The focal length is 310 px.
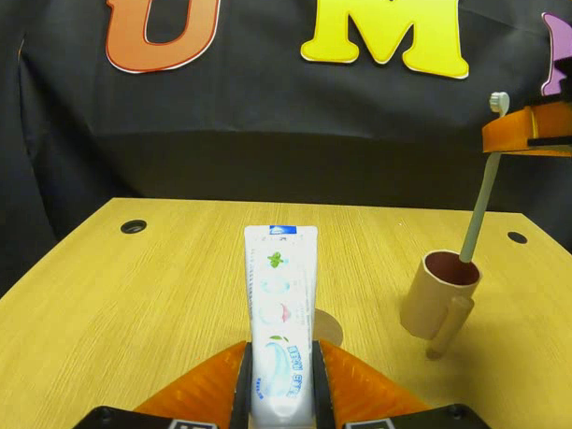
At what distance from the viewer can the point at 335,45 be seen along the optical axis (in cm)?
48.9

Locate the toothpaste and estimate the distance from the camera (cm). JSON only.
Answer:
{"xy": [279, 321], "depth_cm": 12.7}

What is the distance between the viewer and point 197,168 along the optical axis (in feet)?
1.851

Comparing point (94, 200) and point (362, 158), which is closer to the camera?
point (362, 158)

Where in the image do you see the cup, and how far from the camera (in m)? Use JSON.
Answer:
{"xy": [440, 304], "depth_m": 0.247}

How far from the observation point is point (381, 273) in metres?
0.383

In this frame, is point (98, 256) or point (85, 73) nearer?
point (98, 256)

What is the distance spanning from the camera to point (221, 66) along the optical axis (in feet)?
1.690

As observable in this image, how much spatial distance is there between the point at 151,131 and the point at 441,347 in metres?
0.631

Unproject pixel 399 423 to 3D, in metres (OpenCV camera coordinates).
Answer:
(0.033, 0.068, 0.060)

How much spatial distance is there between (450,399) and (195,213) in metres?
0.508

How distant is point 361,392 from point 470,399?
222mm

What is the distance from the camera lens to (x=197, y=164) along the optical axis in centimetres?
55.9

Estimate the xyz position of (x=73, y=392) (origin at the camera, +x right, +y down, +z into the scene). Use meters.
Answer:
(-0.207, 0.193, 0.178)

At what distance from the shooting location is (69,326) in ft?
0.835

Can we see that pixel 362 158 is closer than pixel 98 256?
No

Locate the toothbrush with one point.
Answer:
(479,200)

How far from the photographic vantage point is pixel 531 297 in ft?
1.026

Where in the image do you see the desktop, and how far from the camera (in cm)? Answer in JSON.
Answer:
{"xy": [112, 321], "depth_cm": 27.7}

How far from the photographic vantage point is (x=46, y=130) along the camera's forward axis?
19.59 inches

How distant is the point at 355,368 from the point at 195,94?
0.588 m
